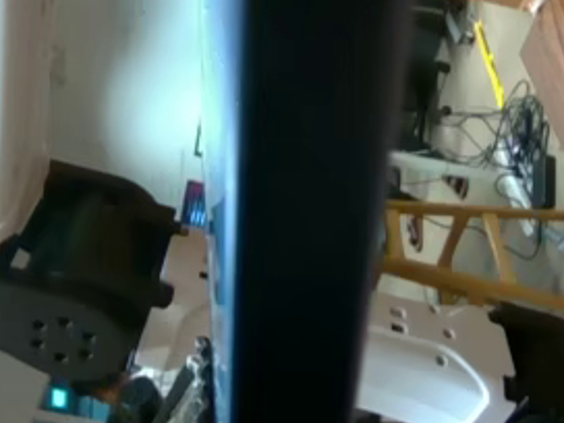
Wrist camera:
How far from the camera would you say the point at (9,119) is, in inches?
roughly 10.6 inches
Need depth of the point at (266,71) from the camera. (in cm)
roughly 4.6 centimetres
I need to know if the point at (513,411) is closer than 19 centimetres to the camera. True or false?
false
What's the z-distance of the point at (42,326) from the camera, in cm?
roughly 32.5 centimetres
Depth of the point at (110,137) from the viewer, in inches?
roughly 180.4 inches
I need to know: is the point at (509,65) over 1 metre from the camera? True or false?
true
